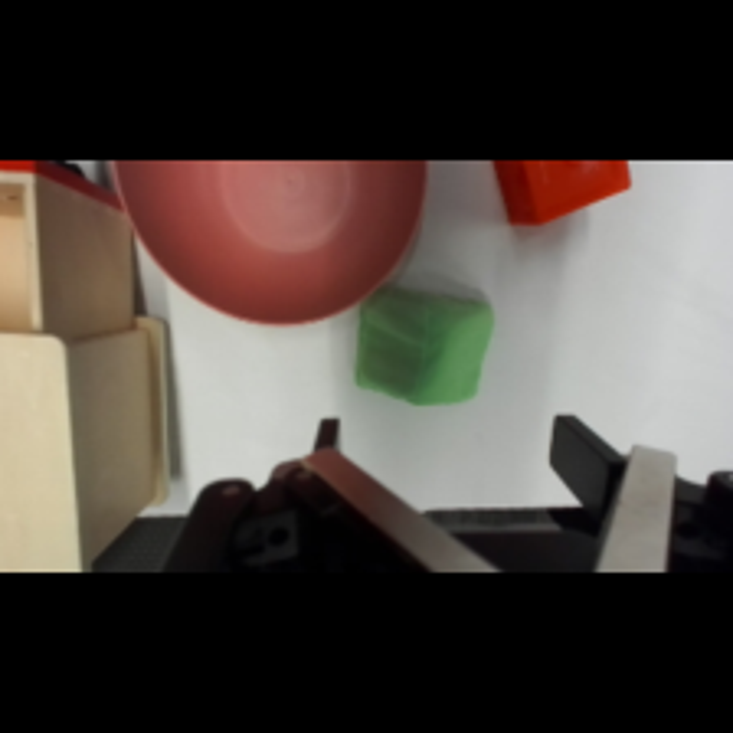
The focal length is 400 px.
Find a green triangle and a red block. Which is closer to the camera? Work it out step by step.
Green triangle: pixel (427, 345), depth ≈ 25.8 cm
Red block: pixel (561, 184), depth ≈ 22.7 cm
Depths: 22.7 < 25.8
Closer to the camera: red block
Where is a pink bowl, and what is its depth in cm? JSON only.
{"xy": [269, 230], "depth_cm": 28.3}
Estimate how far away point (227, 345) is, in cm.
31.3
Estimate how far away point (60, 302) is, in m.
0.218
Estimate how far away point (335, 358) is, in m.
0.317
